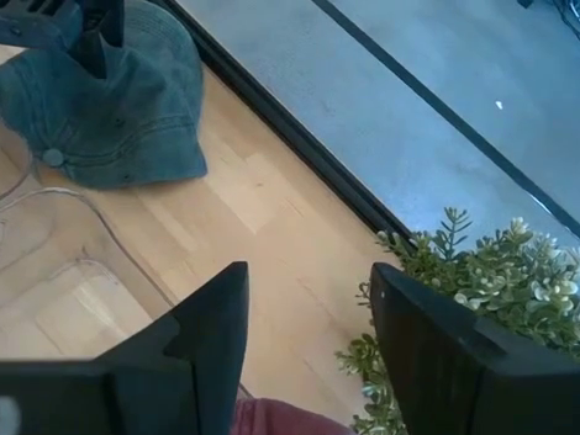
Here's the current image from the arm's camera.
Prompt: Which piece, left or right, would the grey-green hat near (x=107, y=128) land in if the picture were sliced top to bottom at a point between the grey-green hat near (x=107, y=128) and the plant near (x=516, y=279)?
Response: Left

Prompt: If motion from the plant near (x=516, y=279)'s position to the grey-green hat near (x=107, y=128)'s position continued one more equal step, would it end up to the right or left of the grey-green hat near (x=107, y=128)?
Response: Left

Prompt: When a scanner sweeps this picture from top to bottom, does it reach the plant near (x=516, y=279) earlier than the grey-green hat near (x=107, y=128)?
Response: No

